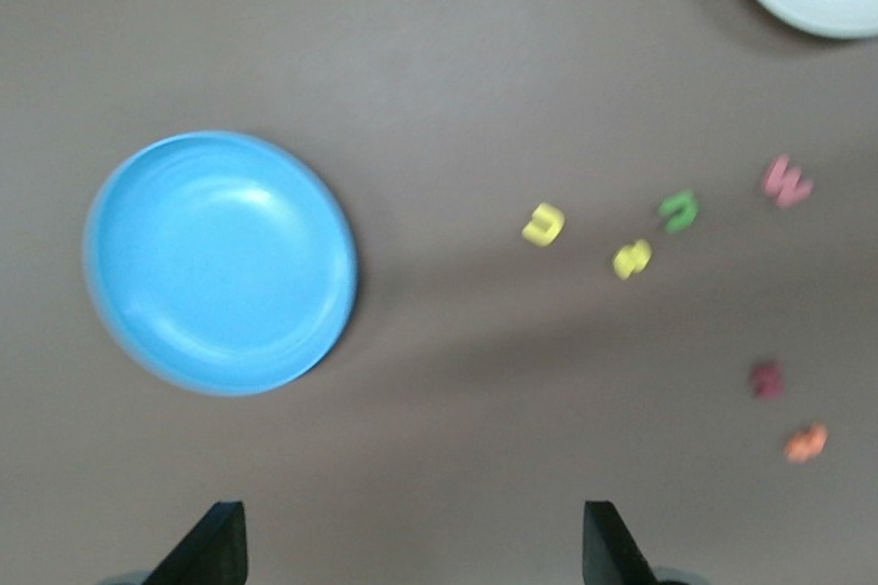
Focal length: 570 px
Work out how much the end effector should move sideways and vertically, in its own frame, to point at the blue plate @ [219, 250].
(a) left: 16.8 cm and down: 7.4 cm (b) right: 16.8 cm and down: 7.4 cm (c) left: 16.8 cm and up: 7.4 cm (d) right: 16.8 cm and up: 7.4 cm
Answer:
c
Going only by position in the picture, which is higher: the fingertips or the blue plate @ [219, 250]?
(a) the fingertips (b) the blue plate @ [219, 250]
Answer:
b
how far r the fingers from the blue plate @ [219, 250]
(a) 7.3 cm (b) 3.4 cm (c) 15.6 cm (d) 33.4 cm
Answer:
d
